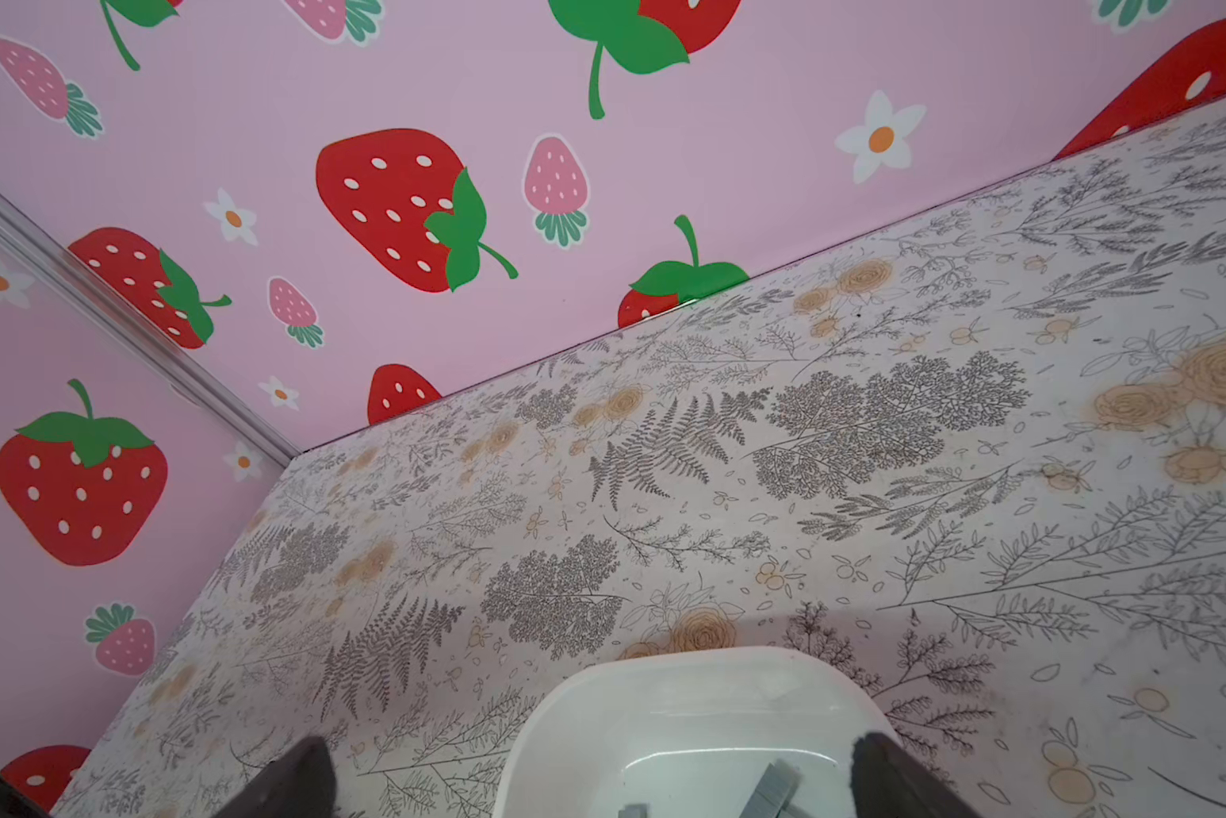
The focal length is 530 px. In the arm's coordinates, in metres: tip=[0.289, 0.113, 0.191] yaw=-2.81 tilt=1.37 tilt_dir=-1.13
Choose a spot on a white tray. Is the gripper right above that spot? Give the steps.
White tray: pixel (663, 731)
Where the gripper would land: below the image
Offset right in the image: about -0.047 m
Offset up in the image: about 0.082 m
Image right, in the arm's axes = (cos(yaw), sin(yaw)) = (cos(-2.81), sin(-2.81)) = (-0.946, -0.326)
Image up, in the arm's axes = (-sin(yaw), cos(yaw)) = (0.326, -0.946)
Move = offset right * image right + offset up * image up = -0.047 * (-0.946, -0.326) + 0.082 * (0.326, -0.946) = (0.071, -0.062) m
Target = tip + move = (0.289, 0.113) + (0.071, -0.062) = (0.360, 0.051) m
Length of the move = sqrt(0.071^2 + (-0.062)^2) = 0.094 m
Lined up (within 0.02 m)? 0.094 >= 0.02, so no
